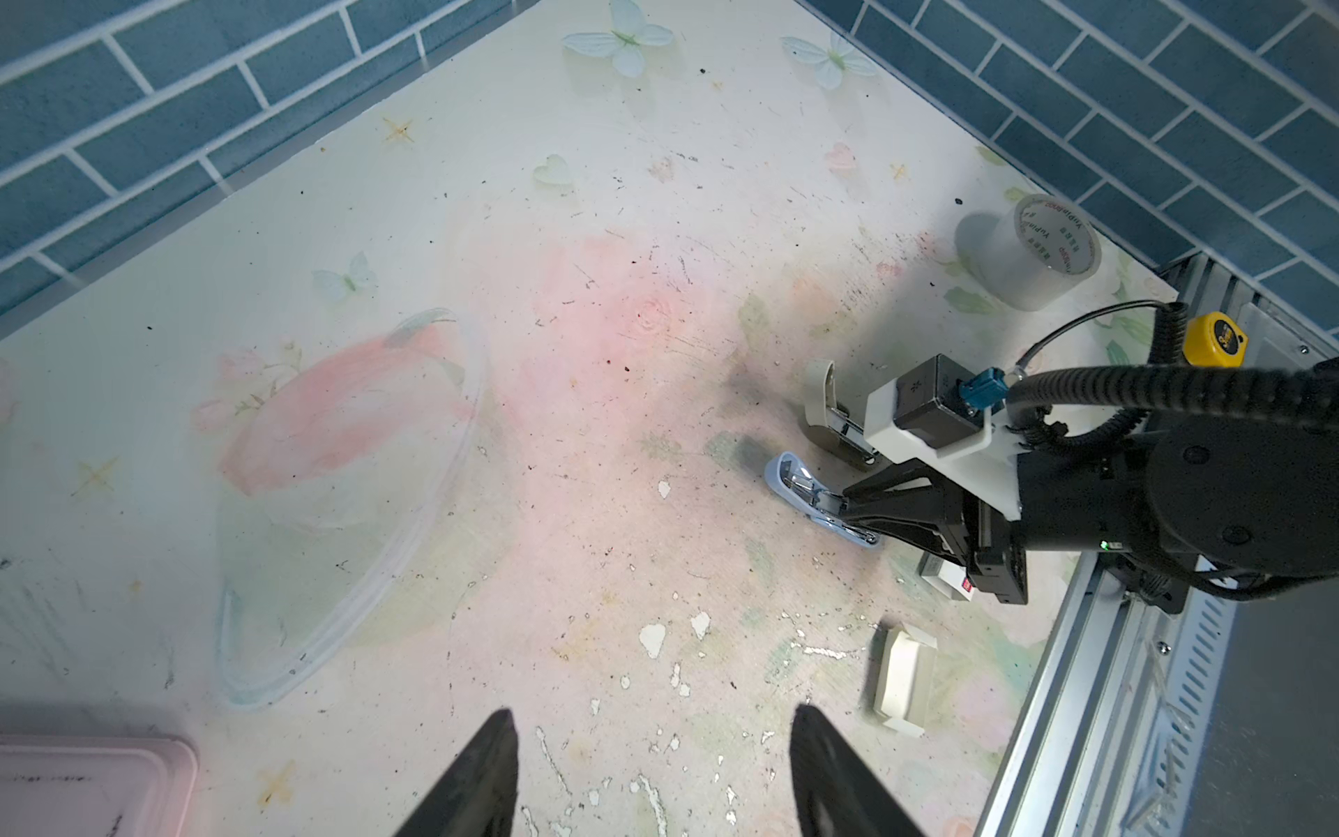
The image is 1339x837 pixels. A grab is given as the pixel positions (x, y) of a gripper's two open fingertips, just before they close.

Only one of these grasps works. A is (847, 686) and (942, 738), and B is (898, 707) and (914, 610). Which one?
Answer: A

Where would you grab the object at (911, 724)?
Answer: [[866, 660], [935, 692]]

